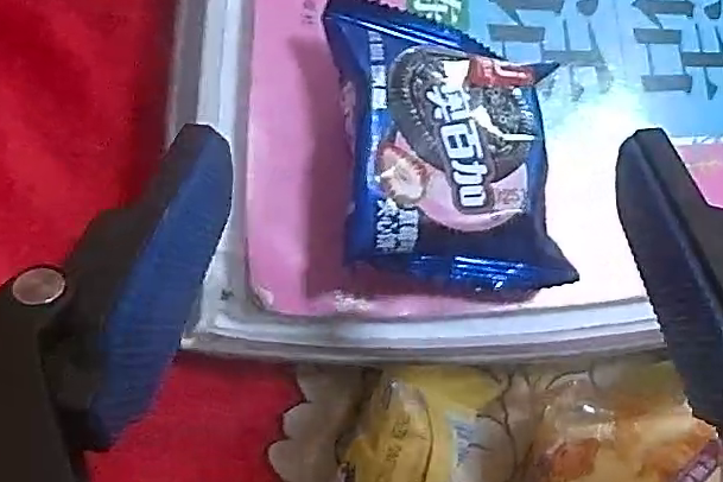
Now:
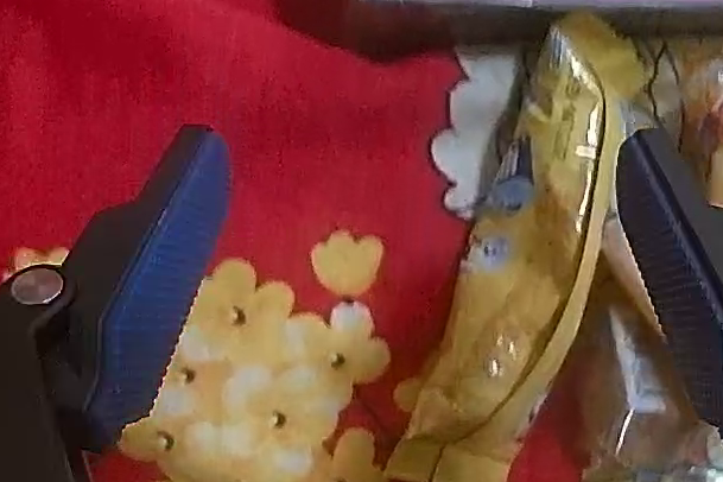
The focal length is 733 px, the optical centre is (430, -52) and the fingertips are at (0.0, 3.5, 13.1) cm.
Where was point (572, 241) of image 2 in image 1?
out of view
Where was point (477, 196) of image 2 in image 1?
out of view
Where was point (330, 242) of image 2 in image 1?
out of view
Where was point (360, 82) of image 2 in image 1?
[196, 396]
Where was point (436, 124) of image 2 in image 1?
[272, 435]
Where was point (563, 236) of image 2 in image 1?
out of view
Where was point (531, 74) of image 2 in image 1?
[367, 400]
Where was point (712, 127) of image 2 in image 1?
[545, 469]
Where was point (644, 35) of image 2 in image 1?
[495, 358]
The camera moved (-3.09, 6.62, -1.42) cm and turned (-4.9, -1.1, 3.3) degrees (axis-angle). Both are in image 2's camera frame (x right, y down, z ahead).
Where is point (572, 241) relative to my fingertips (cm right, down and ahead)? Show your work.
Match in image 1: out of view, so can't triangulate
Depth ≈ 14.8 cm
Right of the camera ≈ 3.1 cm
Down from the camera ≈ 6.4 cm
Offset = (right, down, depth) - fingertips = (3.1, 6.4, 14.8) - (0.0, 3.5, 13.1) = (3.1, 2.9, 1.7) cm
Between the fingers? no
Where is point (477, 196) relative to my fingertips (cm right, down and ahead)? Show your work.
Match in image 1: out of view, so can't triangulate
Depth ≈ 17.1 cm
Right of the camera ≈ 1.1 cm
Down from the camera ≈ 6.0 cm
Offset = (right, down, depth) - fingertips = (1.1, 6.0, 17.1) - (0.0, 3.5, 13.1) = (1.1, 2.5, 4.0) cm
Between the fingers? no
